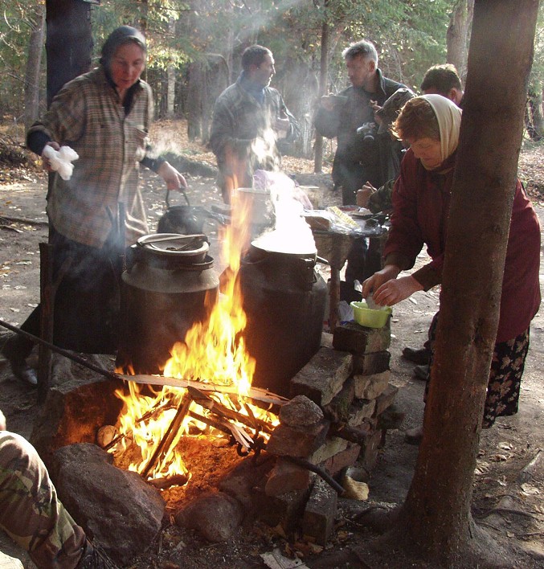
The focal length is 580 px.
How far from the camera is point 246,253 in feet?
13.0

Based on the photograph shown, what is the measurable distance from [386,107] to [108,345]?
3.65 meters

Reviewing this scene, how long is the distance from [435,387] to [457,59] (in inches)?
530

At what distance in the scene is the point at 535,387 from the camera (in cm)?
525

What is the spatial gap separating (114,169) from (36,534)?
2.64 m

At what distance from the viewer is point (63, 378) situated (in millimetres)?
4570

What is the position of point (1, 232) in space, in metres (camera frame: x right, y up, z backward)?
(-4.45, 0.85, -9.48)

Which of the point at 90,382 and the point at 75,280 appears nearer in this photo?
the point at 90,382

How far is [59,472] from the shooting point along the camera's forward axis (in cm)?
298

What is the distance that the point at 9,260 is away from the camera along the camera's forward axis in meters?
8.16

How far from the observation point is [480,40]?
222 centimetres

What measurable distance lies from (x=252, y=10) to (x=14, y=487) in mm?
18166

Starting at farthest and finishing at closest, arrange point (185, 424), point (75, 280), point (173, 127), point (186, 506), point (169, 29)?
point (173, 127)
point (169, 29)
point (75, 280)
point (185, 424)
point (186, 506)

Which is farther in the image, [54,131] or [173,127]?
[173,127]

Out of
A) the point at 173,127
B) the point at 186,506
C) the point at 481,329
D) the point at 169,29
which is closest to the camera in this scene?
the point at 481,329

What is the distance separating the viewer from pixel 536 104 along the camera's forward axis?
79.9 ft

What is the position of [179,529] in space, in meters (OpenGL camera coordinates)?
(-0.49, -1.29, -3.04)

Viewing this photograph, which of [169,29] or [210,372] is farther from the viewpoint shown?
[169,29]

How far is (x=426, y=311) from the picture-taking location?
23.6ft

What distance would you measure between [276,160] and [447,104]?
16.8ft

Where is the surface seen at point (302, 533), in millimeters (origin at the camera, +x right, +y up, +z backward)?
(161, -1311, -3041)

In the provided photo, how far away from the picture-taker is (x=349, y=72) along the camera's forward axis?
7047mm

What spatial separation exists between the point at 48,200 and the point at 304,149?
1743cm
